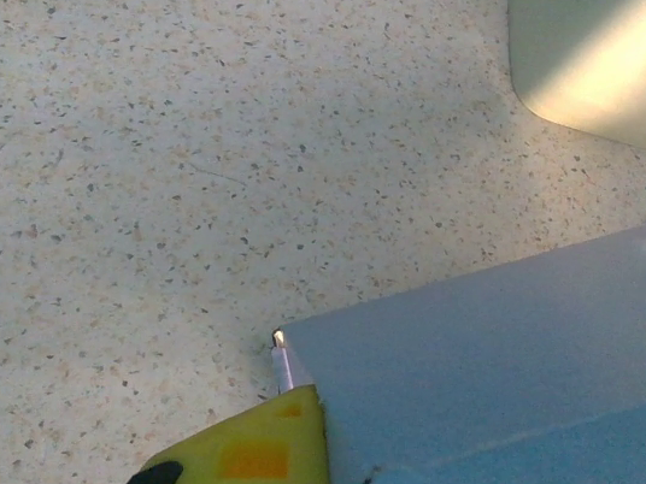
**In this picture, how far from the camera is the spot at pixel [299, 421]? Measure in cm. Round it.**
8 centimeters

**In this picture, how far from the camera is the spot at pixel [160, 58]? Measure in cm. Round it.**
23 centimeters

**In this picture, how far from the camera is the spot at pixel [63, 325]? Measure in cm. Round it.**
18 centimeters

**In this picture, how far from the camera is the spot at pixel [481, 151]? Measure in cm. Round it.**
26 centimeters

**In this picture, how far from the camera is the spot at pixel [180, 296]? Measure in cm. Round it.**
20 centimeters

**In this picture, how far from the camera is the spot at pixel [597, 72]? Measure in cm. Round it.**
24 centimeters

